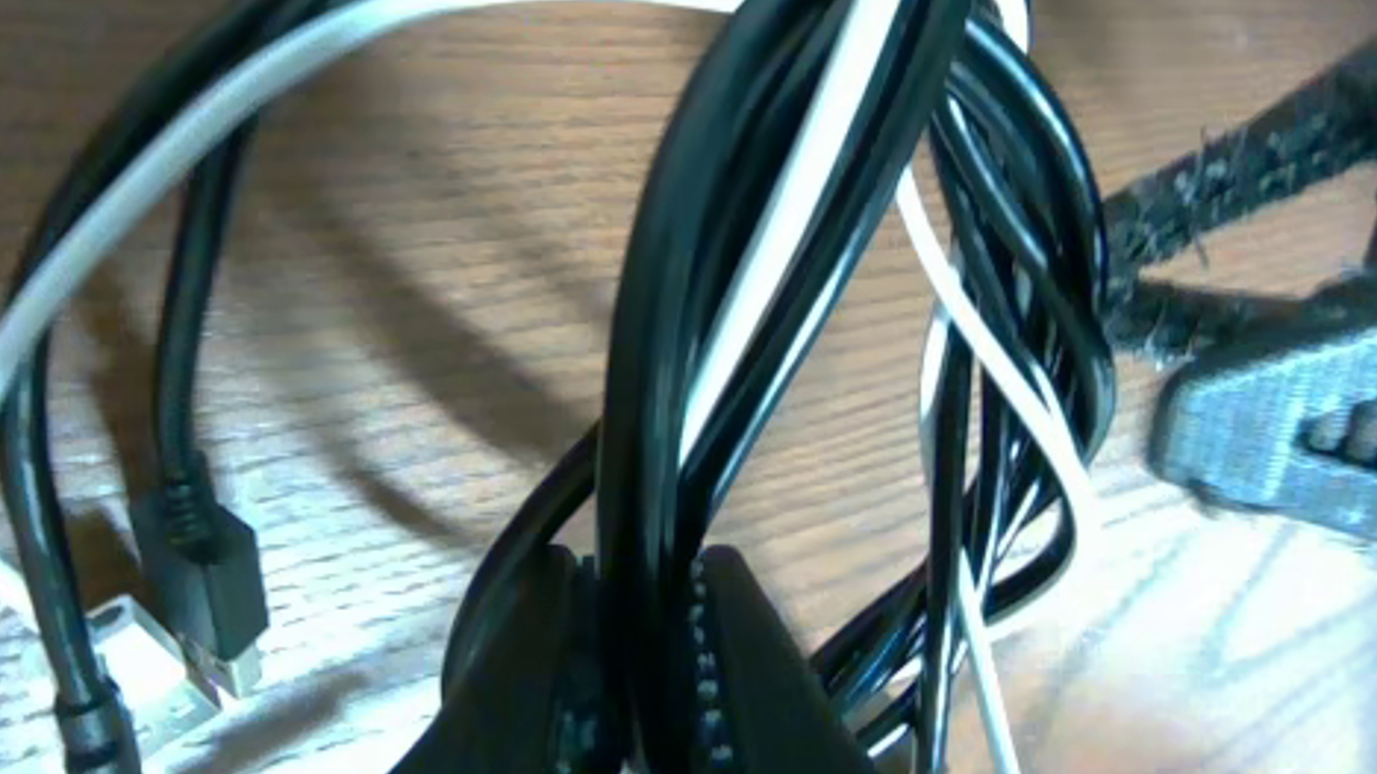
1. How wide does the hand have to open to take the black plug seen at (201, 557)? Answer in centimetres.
1.5
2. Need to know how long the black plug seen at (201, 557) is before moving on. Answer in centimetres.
2.5
